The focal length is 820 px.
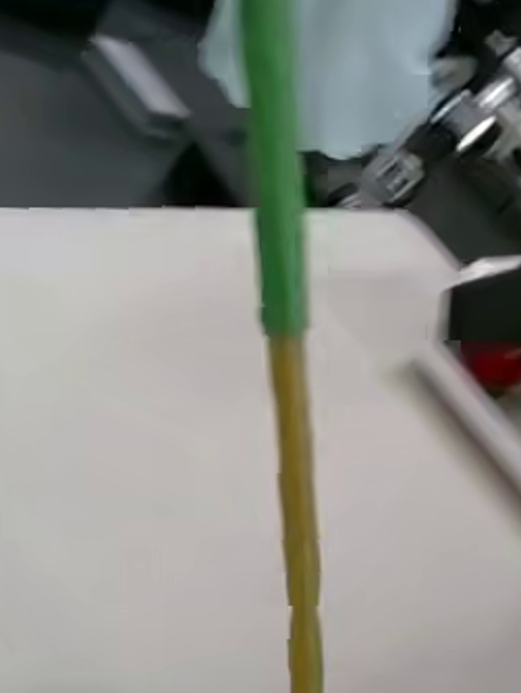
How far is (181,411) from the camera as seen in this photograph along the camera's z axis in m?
0.545

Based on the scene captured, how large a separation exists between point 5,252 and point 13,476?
185mm

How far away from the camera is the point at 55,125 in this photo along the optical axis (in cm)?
243.8

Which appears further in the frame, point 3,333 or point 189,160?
point 189,160

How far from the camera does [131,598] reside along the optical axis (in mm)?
411

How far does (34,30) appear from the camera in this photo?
2.752 meters

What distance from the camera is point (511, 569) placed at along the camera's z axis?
0.675 metres

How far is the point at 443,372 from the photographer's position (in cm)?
78.9

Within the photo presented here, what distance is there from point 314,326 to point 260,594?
33.3 centimetres

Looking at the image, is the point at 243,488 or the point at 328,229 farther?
the point at 328,229

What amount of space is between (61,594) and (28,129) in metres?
2.141

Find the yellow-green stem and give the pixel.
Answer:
(293, 573)

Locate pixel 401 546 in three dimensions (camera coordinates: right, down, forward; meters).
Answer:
(0.105, 0.150, 0.594)

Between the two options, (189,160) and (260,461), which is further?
(189,160)

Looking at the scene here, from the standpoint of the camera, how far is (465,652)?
0.553m

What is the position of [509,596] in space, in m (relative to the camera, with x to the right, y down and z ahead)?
(0.202, 0.204, 0.640)

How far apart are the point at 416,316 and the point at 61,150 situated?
1683 millimetres

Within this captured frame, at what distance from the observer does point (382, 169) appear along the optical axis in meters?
2.154
